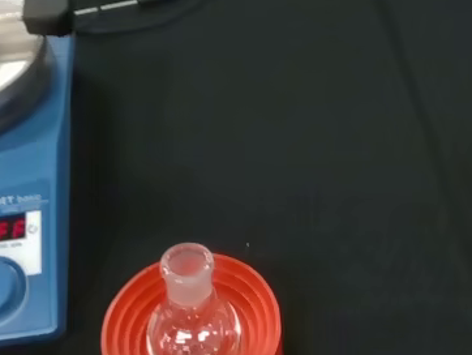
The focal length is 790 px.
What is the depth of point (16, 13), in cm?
51.5
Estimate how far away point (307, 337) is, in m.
0.47
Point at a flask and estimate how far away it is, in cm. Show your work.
Position in the image: (191, 325)
Edges: (158, 306), (238, 322)
Size in the image = √((238 − 158)² + (322 − 306)²) = 82 px
True size ≈ 4.4 cm
Depth = focal length × true size / size in the image = 790 × 4.4 / 82 = 42.4 cm
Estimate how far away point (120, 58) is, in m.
0.65
